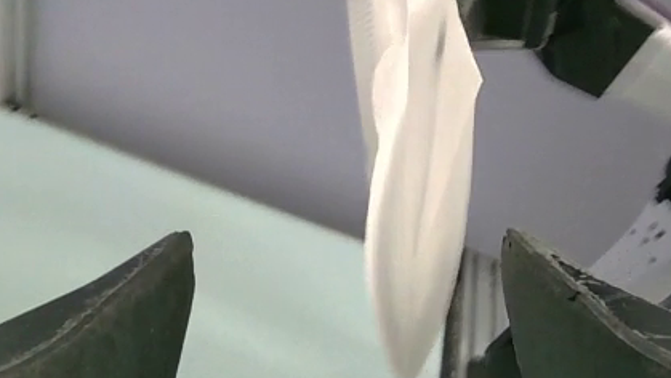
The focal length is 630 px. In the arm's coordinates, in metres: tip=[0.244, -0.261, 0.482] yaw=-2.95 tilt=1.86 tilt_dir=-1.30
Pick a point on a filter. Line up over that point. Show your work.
Filter: at (417, 141)
Going straight down, the gripper lands at: (346, 244)
Gap right in the image ≈ 0.006 m
Gap up in the image ≈ -0.005 m (measured in the arm's xy plane; from this camera angle, the point appears above the landing spot)
Image right, in the arm's axes = (cos(yaw), sin(yaw)) = (cos(-2.95), sin(-2.95)) = (-0.982, -0.190)
Image up, in the arm's axes = (-sin(yaw), cos(yaw)) = (0.190, -0.982)
Move = gap right · image right + gap up · image up = 0.006 · (-0.982, -0.190) + (-0.005) · (0.190, -0.982) = (-0.007, 0.004) m
Goal = tip + move = (0.244, -0.261) + (-0.007, 0.004) = (0.237, -0.257) m
Length of the move = √((-0.007)² + 0.004²) = 0.008 m
Already lined up (within 0.02 m)? 0.008 < 0.02, so yes
